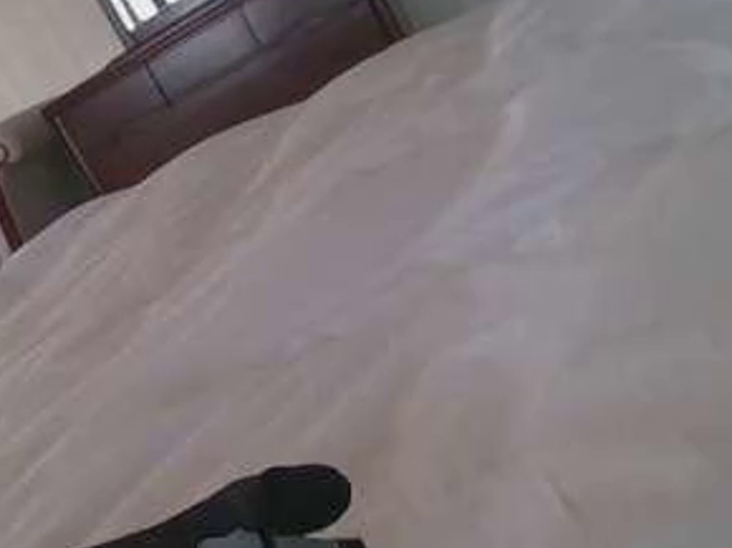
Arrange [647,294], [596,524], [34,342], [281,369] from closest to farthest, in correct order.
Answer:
[596,524] < [647,294] < [281,369] < [34,342]

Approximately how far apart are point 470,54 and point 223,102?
2.13 metres

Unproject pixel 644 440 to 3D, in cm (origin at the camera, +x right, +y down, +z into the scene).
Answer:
(8.1, 4.9, 30.3)

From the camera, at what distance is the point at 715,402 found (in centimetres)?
30.1

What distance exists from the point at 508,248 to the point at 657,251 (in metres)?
0.11

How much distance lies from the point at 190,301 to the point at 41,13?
3.13m

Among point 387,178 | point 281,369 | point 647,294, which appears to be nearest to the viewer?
point 647,294

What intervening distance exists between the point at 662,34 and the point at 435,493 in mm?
479

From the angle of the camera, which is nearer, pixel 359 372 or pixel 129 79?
pixel 359 372

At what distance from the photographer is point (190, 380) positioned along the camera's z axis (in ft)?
1.80

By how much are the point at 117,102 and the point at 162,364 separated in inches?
106.26

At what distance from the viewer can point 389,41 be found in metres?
3.01

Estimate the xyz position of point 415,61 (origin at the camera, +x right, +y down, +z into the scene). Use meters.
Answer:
(0.056, -0.261, 1.258)

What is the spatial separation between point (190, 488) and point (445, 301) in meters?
0.15

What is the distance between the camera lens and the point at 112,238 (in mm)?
1142

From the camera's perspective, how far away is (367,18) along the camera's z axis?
2989 mm

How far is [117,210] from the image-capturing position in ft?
4.83

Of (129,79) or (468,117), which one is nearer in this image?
(468,117)

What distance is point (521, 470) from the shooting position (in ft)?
1.06

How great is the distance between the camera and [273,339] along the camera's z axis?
0.56 meters

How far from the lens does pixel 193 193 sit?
1.14 meters

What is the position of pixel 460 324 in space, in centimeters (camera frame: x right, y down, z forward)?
(4.1, 2.3, 45.0)

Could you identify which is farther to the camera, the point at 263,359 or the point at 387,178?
the point at 387,178
